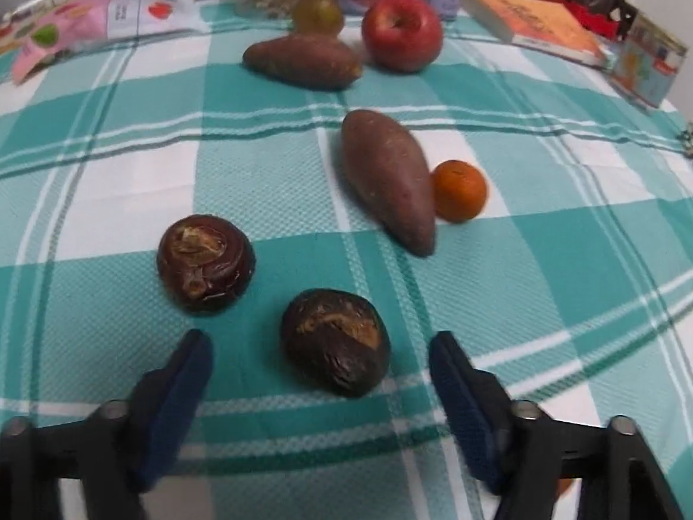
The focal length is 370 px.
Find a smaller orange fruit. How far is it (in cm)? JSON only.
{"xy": [461, 190], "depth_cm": 16.4}
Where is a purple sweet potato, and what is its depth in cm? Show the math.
Pixel: (384, 163)
Edge pixels: (362, 202), (425, 160)
Apparent span = √((425 - 362)² + (202 - 160)²) = 76 px
True span ≈ 3.6 cm
Distance from the camera = focal length × true span / apparent span = 370 × 3.6 / 76 = 17.5 cm
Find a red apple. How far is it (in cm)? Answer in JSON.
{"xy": [401, 29], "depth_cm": 24.1}
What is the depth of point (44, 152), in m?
0.199
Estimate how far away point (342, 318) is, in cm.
11.9
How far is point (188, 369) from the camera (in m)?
0.089
